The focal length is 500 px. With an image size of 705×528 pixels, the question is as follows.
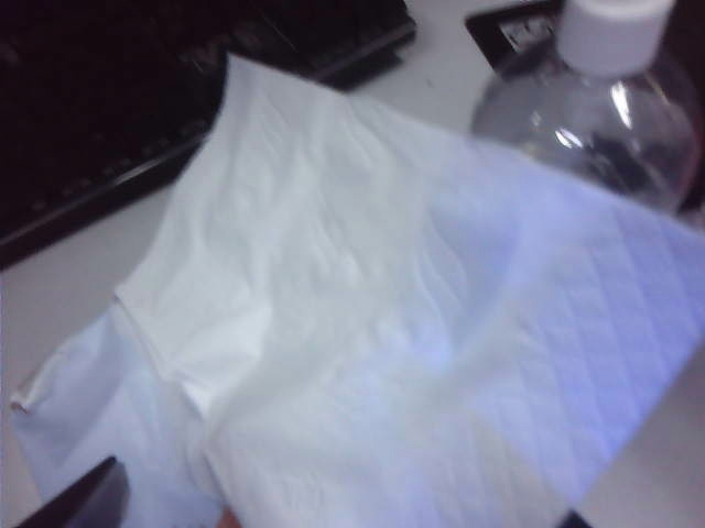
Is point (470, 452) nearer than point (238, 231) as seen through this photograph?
Yes

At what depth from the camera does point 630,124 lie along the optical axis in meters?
0.166

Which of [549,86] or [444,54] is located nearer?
[549,86]

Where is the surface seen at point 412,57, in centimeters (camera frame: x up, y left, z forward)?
(14.4, -3.5, 34.8)

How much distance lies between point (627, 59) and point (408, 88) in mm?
194

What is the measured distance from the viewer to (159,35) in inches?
12.26

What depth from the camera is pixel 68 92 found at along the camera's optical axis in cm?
29.1

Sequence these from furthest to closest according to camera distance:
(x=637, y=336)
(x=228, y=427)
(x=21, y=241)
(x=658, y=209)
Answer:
1. (x=21, y=241)
2. (x=658, y=209)
3. (x=228, y=427)
4. (x=637, y=336)

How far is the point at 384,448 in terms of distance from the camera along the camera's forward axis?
9.4 centimetres

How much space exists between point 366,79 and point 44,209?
0.690 feet

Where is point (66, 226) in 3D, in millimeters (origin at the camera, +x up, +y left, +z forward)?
(22, 164, 280)

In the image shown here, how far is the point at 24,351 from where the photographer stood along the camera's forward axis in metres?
0.248

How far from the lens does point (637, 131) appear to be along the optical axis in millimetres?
167

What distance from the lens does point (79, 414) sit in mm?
161

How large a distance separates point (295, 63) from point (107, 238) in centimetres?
15.1

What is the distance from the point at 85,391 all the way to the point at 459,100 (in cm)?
26.1

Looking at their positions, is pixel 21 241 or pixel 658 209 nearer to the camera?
pixel 658 209

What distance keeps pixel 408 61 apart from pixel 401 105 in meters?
0.046

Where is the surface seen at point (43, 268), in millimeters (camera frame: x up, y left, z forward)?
(-2, 175, 277)

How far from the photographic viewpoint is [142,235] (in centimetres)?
28.2

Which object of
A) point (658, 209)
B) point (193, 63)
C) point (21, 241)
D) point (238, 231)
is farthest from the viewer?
point (193, 63)

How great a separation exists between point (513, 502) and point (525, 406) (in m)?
0.014

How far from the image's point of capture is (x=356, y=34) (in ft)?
1.020
